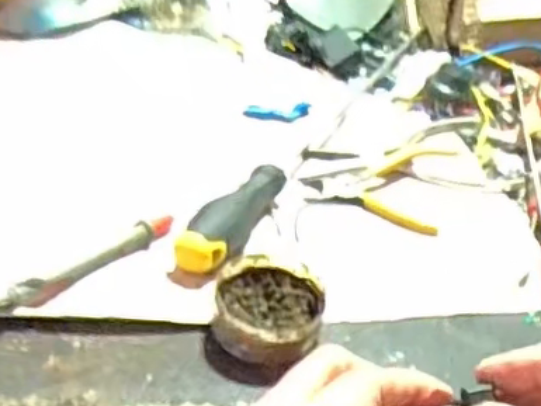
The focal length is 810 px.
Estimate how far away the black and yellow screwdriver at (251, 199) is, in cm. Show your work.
Opposite edges: (174, 242), (415, 42)
Actual size parallel to the image plane: about 21.6 cm
Size in pixels = sqrt((415 - 174)^2 + (242 - 42)^2) = 313 px
Depth = focal length * actual size / size in pixels = 810 * 21.6 / 313 = 55.9 cm
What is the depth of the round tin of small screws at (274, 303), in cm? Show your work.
Opposite edges: (215, 310), (324, 310)
Actual size parallel to the image plane: about 5.3 cm
Size in pixels = 324 - 215 = 109 px
Depth = focal length * actual size / size in pixels = 810 * 5.3 / 109 = 39.4 cm
